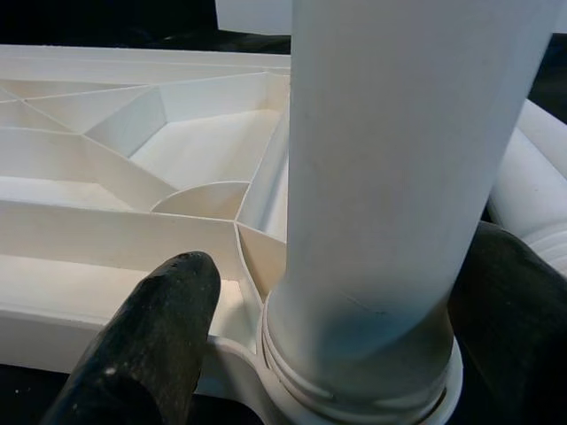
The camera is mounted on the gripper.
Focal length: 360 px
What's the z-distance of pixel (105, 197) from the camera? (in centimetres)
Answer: It's 19.7 cm away.
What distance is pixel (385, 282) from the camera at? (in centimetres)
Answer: Close to 6.3 cm.
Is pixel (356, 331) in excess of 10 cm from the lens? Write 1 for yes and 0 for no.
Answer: 0
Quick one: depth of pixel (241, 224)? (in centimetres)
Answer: Its depth is about 13.1 cm.
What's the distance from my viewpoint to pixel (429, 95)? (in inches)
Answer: I'd say 1.9 in.
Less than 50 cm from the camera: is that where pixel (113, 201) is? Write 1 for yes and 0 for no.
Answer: 1
